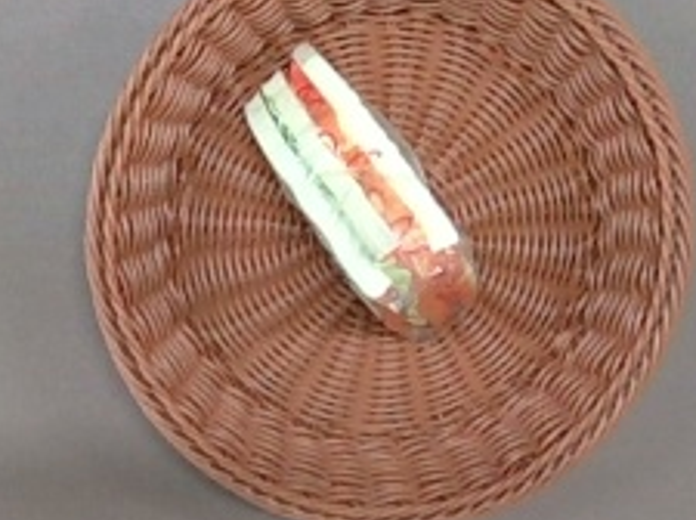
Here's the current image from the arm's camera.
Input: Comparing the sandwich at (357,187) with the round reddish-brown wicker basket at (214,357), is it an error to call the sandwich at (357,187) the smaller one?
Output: no
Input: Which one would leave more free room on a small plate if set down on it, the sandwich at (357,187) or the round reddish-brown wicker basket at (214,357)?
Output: the sandwich
